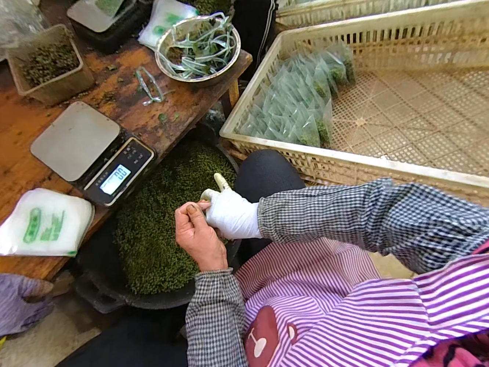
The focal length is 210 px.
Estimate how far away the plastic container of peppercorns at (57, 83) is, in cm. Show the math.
Opposite edges: (15, 85), (80, 52)
Real size ~ 18.2 cm
Size in pixels = sqrt((80 - 15)**2 + (85 - 52)**2) = 73 px
Distance = focal length * real size / size in pixels = 210 * 18.2 / 73 = 52.4 cm
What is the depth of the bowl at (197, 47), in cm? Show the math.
Opposite edges: (155, 49), (240, 49)
Real size ~ 20.2 cm
Size in pixels = 240 - 155 = 85 px
Distance = focal length * real size / size in pixels = 210 * 20.2 / 85 = 49.9 cm
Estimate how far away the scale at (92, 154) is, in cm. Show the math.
Opposite edges: (52, 121), (131, 184)
Real size ~ 21.4 cm
Size in pixels = sqrt((131 - 52)**2 + (184 - 121)**2) = 101 px
Distance = focal length * real size / size in pixels = 210 * 21.4 / 101 = 44.5 cm
